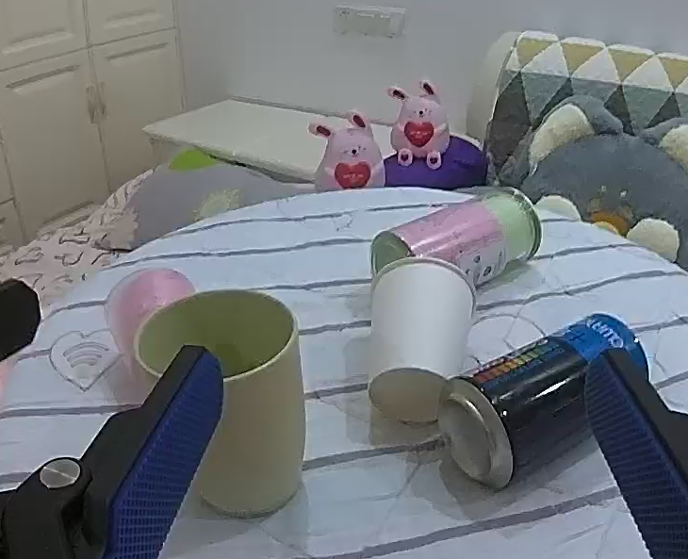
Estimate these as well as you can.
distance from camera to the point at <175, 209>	133.1 centimetres
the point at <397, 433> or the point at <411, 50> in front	The point at <397, 433>
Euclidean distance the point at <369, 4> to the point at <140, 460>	155.3 centimetres
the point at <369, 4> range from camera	143.5 centimetres
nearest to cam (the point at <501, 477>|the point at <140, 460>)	The point at <140, 460>
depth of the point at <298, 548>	26.5 centimetres
